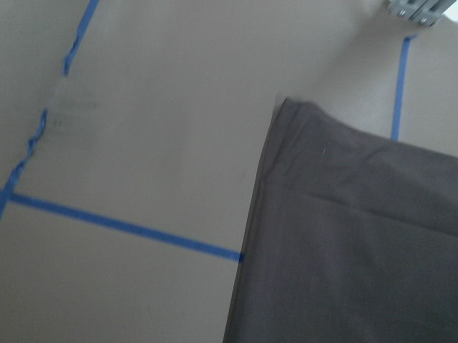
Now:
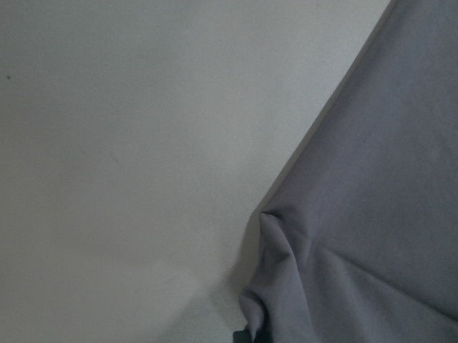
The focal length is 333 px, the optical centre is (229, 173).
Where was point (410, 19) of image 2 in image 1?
[250, 292]
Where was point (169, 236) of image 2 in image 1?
out of view
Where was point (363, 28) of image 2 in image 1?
[220, 312]
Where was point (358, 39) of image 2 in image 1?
[219, 322]
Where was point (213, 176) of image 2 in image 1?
out of view
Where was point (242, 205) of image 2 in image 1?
out of view
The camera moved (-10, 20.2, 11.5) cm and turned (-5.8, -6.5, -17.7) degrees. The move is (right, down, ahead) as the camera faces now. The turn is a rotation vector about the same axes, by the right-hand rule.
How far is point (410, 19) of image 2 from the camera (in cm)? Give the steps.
Same point in image 1: (250, 292)
Lens distortion: small
With the camera's turn undone = (250, 292) rotated by (5.8, 6.5, 17.7) degrees = (255, 263)
Disparity in y = 263 − 19 = 244 px
Pixels from centre = 263 − 173 = 90 px
Depth = (focal length × move down − pixels from centre × move ahead) ÷ disparity = (333 × 20.2 − 90 × 11.5) ÷ 244 = (6726.6 − 1035) ÷ 244 = 5691.6 ÷ 244 = 23.3 cm
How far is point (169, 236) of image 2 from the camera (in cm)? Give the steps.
Same point in image 1: out of view, so can't triangulate
Estimated depth ≈ 20.4 cm
